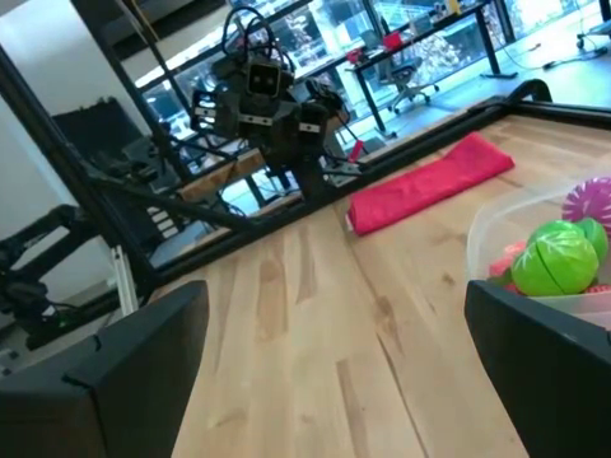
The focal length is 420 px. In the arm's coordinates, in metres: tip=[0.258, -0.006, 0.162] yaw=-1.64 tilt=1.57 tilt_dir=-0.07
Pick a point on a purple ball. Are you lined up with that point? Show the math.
Purple ball: at (603, 205)
Going straight down, the gripper lands: below the picture
Offset right in the picture ≈ 0.176 m
Offset up in the picture ≈ 0.208 m
Picture right, in the arm's axes = (cos(yaw), sin(yaw)) = (cos(-1.64), sin(-1.64)) = (-0.069, -0.998)
Picture up, in the arm's axes = (-sin(yaw), cos(yaw)) = (0.998, -0.069)
Move = offset right × picture right + offset up × picture up = 0.176 × (-0.069, -0.998) + 0.208 × (0.998, -0.069) = (0.195, -0.190) m
New position = tip + move = (0.258, -0.006) + (0.195, -0.190) = (0.453, -0.196) m
Distance to move = √(0.195² + (-0.190)²) = 0.272 m
Lined up (within 0.02 m)? 0.272 ≥ 0.02, so no
